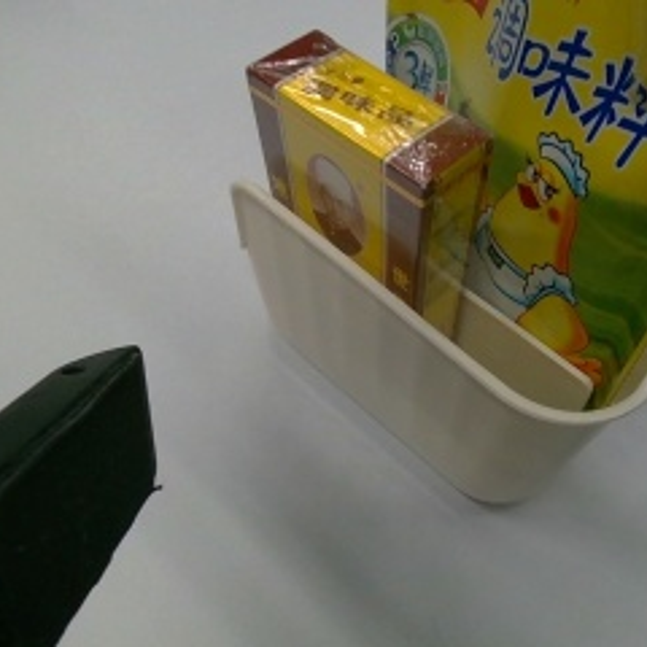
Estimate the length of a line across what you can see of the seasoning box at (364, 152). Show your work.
True size ≈ 6.9 cm
Endpoints: (254, 64), (468, 236)
Size in the image = sqrt((468 - 254)^2 + (236 - 64)^2) = 275 px
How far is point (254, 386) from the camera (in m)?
0.235
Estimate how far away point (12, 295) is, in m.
0.254
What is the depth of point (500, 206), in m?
0.165
